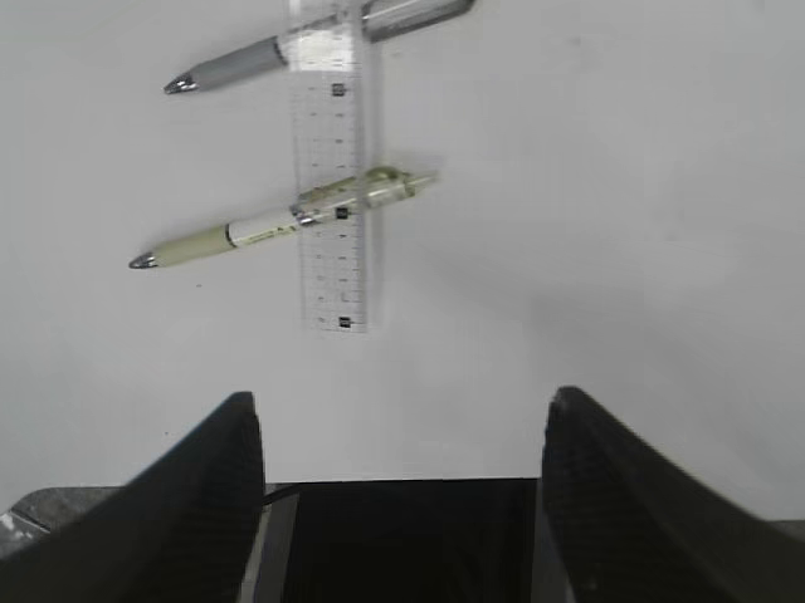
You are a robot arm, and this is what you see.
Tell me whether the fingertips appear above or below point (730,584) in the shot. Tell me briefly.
The fingertips appear above point (730,584) in the shot.
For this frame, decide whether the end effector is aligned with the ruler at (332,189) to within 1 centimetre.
no
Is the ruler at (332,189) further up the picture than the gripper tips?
Yes.
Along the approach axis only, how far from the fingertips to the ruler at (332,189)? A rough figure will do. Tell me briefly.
The approach depth from the fingertips to the ruler at (332,189) is about 0.15 metres.
